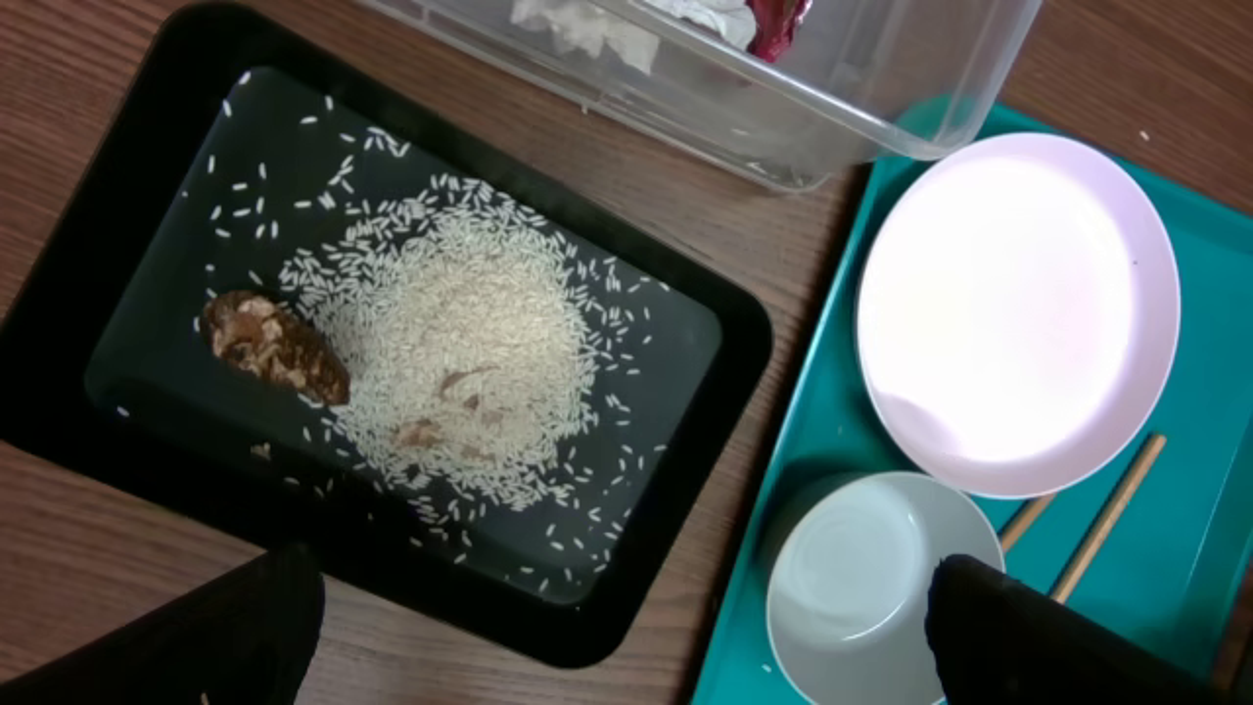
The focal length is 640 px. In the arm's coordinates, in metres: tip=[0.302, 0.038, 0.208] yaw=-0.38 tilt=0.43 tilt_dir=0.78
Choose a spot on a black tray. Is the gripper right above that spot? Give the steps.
Black tray: pixel (153, 433)
Where the gripper would land: (546, 397)
Gap right in the picture ≈ -0.170 m
Gap up in the picture ≈ -0.013 m
Picture right, in the arm's axes = (cos(yaw), sin(yaw)) = (cos(-0.38), sin(-0.38)) = (0.929, -0.371)
Picture up, in the arm's axes = (-sin(yaw), cos(yaw)) = (0.371, 0.929)
Move = gap right × picture right + gap up × picture up = -0.170 × (0.929, -0.371) + (-0.013) × (0.371, 0.929) = (-0.163, 0.051) m
Target = tip + move = (0.302, 0.038) + (-0.163, 0.051) = (0.139, 0.089) m
Length of the move = √((-0.163)² + 0.051²) = 0.171 m
Lined up (within 0.02 m)? 0.171 ≥ 0.02, so no
